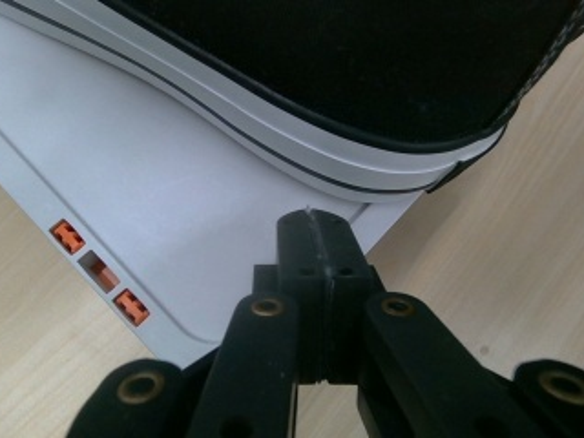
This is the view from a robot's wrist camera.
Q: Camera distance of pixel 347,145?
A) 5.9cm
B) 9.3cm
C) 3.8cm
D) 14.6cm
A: B)
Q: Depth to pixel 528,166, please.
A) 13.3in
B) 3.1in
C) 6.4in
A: A)
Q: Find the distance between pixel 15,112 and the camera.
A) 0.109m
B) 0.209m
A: A)
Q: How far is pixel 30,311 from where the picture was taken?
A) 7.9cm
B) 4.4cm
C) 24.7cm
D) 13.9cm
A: C)
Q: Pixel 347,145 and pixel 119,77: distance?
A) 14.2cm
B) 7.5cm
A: B)
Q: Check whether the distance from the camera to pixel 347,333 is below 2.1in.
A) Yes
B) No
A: B)
